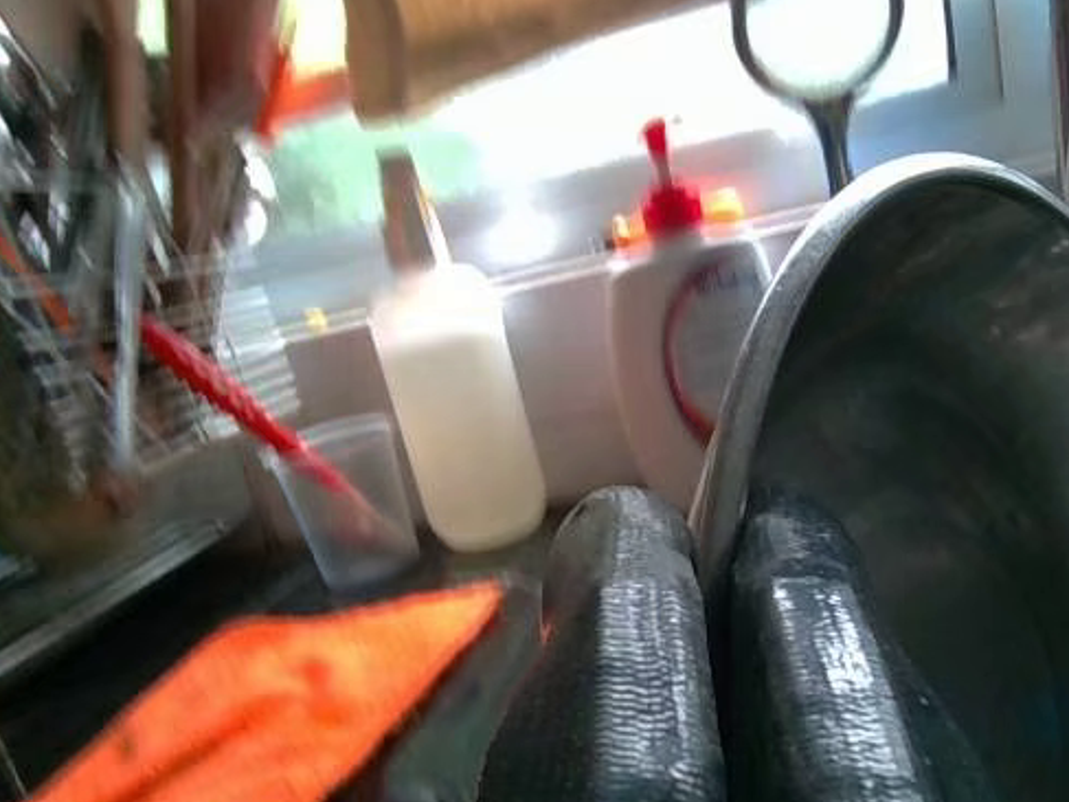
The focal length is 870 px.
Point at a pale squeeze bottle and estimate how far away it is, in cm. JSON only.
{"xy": [466, 429], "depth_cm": 45.7}
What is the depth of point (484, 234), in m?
0.558
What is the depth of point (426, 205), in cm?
42.4
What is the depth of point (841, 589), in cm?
7.4
